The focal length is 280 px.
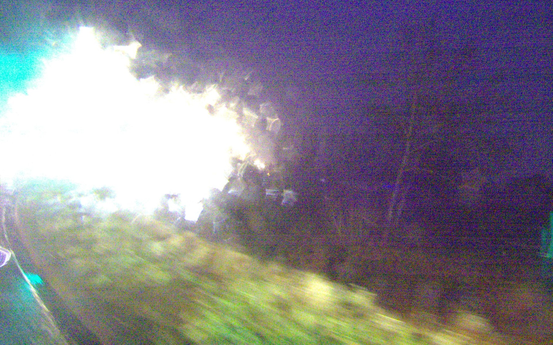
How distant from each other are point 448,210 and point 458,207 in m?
7.70

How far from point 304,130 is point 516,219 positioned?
175ft

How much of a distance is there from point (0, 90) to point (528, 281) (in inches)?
2843

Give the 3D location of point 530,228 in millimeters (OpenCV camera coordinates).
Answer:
(55849, 10184, 62664)

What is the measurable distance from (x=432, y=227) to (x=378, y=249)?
6619mm

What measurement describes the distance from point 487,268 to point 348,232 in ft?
31.5

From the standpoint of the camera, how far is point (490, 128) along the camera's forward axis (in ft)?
4.32

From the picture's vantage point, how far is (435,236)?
960 inches

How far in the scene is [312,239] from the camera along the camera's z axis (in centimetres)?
2474

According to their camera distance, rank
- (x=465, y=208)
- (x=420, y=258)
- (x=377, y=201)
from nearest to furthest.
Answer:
(x=465, y=208)
(x=420, y=258)
(x=377, y=201)

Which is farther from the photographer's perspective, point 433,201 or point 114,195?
point 433,201

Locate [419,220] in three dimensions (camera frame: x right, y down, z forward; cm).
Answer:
(1247, 338, 2503)

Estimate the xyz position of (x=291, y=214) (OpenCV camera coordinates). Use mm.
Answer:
(1413, 3488, 30256)

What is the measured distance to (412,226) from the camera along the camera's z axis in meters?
25.0

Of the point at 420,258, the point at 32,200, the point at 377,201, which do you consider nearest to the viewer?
the point at 32,200

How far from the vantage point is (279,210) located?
3032 cm

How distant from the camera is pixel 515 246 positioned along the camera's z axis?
1224 inches

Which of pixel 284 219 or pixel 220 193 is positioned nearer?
pixel 220 193

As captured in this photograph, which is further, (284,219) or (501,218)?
(501,218)

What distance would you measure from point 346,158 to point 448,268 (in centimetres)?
2115

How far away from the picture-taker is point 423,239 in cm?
2569

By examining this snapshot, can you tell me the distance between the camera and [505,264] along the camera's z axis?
2099 cm

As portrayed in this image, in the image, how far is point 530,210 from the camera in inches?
2661
